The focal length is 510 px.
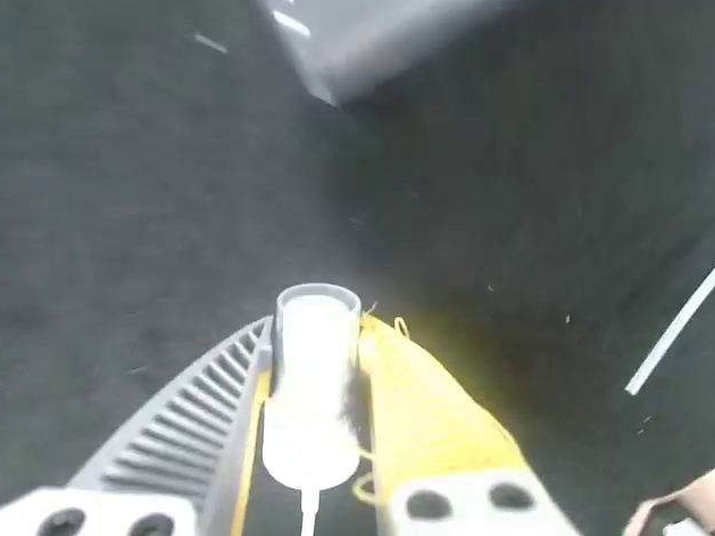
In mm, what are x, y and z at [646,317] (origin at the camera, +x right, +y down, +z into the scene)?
(108, 19, 193)

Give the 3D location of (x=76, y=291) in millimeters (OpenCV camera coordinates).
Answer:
(-96, 8, 176)

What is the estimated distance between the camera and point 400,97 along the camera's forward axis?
168 millimetres

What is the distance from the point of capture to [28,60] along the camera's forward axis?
0.157 metres

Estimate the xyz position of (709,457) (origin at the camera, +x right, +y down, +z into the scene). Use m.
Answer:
(0.140, 0.075, 0.205)

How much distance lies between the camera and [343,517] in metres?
0.204

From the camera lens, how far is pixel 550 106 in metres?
0.175

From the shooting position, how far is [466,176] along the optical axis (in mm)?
177

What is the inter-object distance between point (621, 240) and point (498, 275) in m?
0.047

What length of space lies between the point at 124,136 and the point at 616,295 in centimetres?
18.1

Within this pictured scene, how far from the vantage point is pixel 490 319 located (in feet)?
0.619

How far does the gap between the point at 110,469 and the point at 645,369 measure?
0.188 meters

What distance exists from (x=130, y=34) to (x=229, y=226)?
2.56 inches

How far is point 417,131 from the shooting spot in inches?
6.74

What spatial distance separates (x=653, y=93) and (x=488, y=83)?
58 mm

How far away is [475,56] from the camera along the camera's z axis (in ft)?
0.549

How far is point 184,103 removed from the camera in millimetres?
163

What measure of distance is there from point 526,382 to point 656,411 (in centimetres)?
5.5
